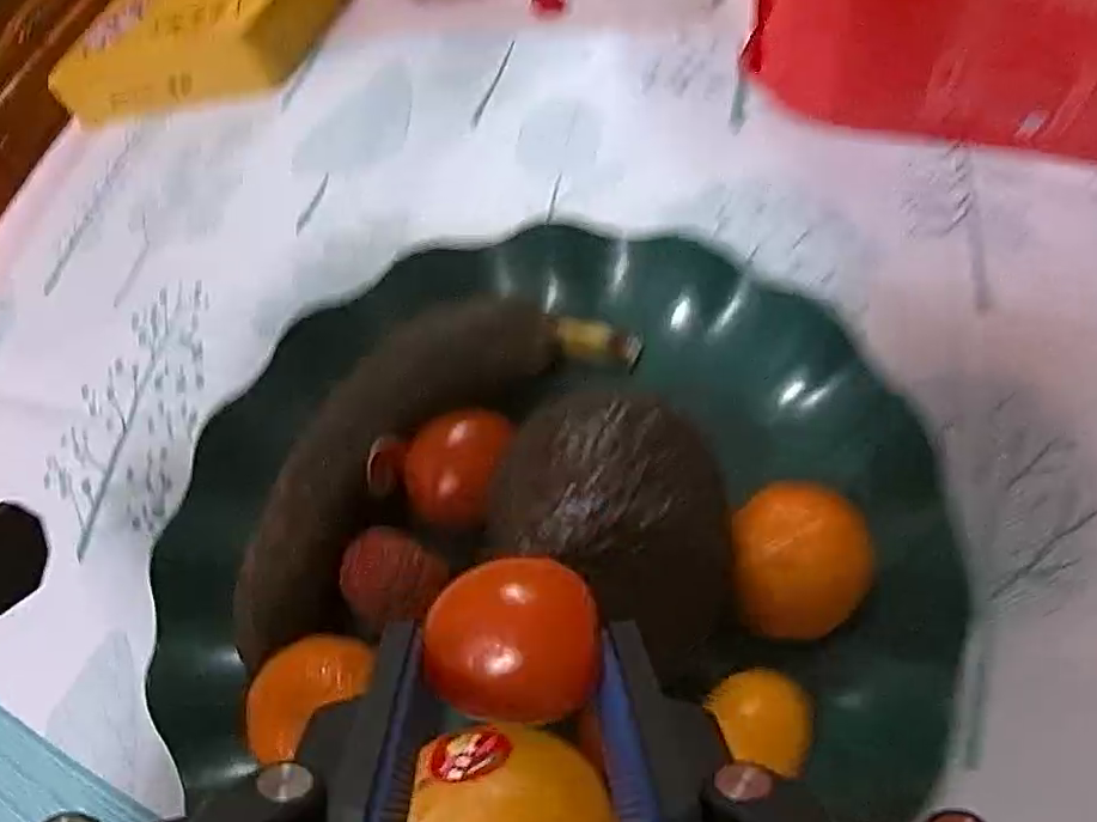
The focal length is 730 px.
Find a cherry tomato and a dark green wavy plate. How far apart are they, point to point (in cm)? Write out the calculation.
Cherry tomato: at (516, 631), depth: about 11.3 cm
Dark green wavy plate: at (761, 366), depth: about 21.1 cm
Offset in the image plane: about 9.2 cm
Depth offset = 21.1 - 11.3 = 9.8 cm
Straight-line distance = sqrt(offset in the image plane^2 + depth offset^2) = sqrt(9.2^2 + 9.8^2) = 13.4 cm
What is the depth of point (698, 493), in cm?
16.0
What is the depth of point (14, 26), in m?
0.873
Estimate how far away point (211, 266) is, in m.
0.305
